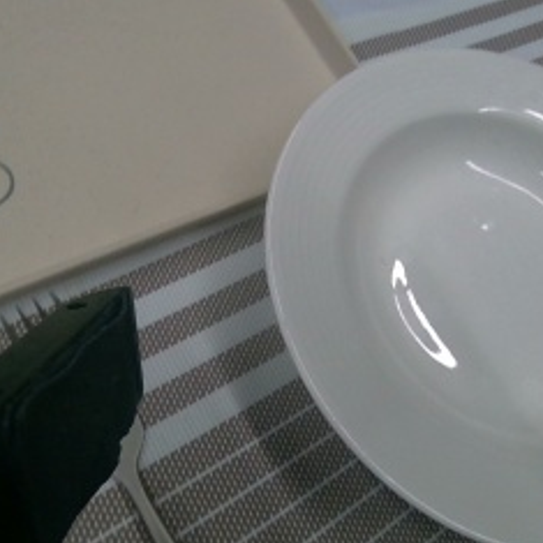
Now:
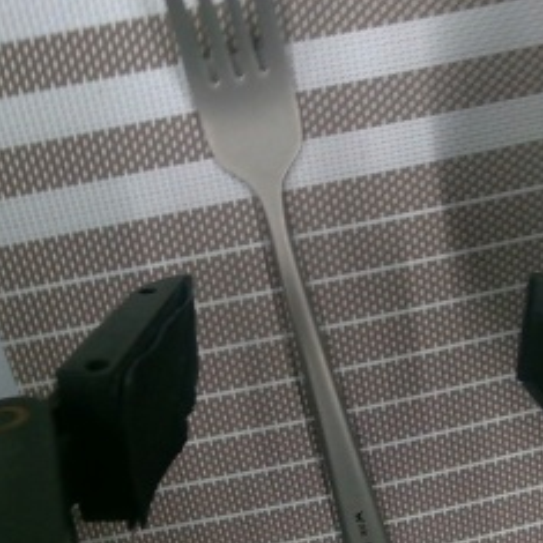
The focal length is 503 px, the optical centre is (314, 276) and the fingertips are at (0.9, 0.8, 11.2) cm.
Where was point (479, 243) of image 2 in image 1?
[285, 459]
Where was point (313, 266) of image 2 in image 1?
[177, 520]
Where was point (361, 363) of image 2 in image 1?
out of view
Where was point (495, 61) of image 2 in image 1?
[248, 343]
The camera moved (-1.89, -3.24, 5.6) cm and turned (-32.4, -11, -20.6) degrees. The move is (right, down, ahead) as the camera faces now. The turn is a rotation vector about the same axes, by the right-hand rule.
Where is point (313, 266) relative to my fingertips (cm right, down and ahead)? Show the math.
Same point in image 1: (177, 520)
Lens distortion: small
Without the rotation = (177, 520) rotated by (32.4, 11, 20.6) degrees = (264, 181)
Shift in y = 181 - 266 = -85 px
Pixels from centre = 181 - 276 = -95 px
Depth = (focal length · move down - pixels from centre · move ahead) / shift = (503 · (-3.24) - (-95) · 5.6) / (-85) = (-1629.72 - (-532)) / (-85) = -1097.72 / (-85) = 12.9 cm
Right of the camera = (x - centre x) · depth / focal length = (313 - 314) · 12.9 / 503 = 0.0 cm
Down from the camera = (y - centre y) · depth / focal length = (266 - 276) · 12.9 / 503 = -0.3 cm
Offset = (right, down, depth) - fingertips = (0.0, -0.3, 12.9) - (0.9, 0.8, 11.2) = (-0.9, -1.1, 1.7) cm
Is that point where the fingertips would close? no
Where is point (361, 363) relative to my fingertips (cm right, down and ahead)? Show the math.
Same point in image 1: out of view, so can't triangulate
Estimated depth ≈ 14.0 cm
Right of the camera = (x - centre x) · depth / focal length = (361 - 314) · 14.0 / 503 = 1.3 cm
Down from the camera = (y - centre y) · depth / focal length = (363 - 276) · 14.0 / 503 = 2.4 cm
Offset = (right, down, depth) - fingertips = (1.3, 2.4, 14.0) - (0.9, 0.8, 11.2) = (0.4, 1.6, 2.8) cm
Is that point where the fingertips would close? no
